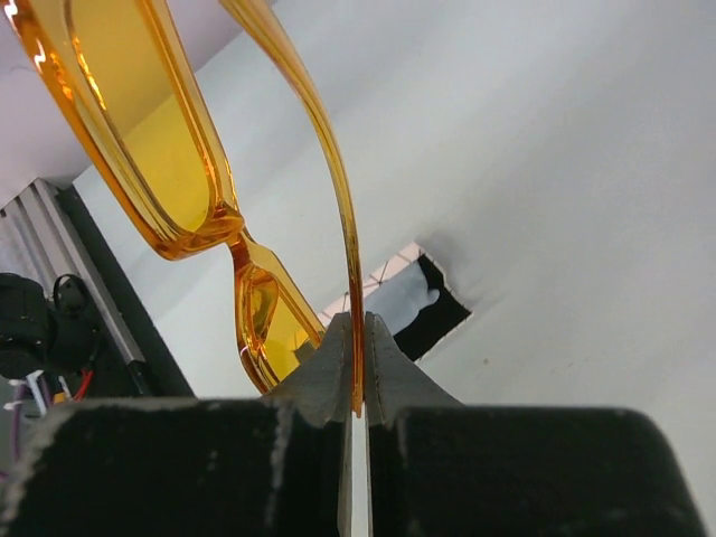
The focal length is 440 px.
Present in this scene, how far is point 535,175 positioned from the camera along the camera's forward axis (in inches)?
17.56

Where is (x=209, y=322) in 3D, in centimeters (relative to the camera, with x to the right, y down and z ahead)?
(-17.3, 5.8, 49.4)

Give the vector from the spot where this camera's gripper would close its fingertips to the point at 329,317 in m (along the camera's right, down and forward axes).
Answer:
(-0.031, 0.027, 0.274)

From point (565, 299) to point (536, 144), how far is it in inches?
6.67

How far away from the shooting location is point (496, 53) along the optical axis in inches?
20.09

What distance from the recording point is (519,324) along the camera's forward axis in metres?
0.40

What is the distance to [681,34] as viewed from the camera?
452 millimetres

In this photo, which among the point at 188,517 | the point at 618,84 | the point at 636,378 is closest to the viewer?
the point at 188,517

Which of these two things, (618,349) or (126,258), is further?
(126,258)

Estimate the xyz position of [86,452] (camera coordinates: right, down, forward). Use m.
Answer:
(-0.020, 0.013, 0.032)

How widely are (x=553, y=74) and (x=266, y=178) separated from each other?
35.0 cm

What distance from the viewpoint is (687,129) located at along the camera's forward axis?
418 mm

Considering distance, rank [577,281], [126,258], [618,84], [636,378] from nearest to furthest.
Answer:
[636,378] < [577,281] < [618,84] < [126,258]

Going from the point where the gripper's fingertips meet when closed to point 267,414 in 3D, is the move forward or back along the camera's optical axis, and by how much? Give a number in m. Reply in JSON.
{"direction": "back", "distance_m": 0.116}

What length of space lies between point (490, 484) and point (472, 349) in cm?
39.1

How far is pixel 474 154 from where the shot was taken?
473mm

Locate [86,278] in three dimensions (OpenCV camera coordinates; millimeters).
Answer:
(-357, 8, 560)

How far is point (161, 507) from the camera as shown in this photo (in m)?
0.03

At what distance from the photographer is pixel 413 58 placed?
0.54 m

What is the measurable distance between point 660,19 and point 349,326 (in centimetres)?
54.7

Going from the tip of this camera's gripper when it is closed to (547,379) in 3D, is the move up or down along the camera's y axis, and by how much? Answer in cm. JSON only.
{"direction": "down", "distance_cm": 7.7}

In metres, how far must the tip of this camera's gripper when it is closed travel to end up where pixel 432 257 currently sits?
0.31

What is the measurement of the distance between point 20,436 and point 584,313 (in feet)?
2.07

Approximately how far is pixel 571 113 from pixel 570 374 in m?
0.27

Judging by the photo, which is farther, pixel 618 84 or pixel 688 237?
pixel 618 84

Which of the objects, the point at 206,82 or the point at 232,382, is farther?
the point at 206,82

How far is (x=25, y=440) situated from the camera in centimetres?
50.4
